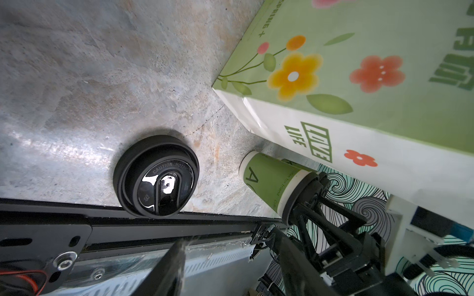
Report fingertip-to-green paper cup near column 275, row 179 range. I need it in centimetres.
roughly 17.3 centimeters
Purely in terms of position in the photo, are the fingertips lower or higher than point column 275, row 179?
lower
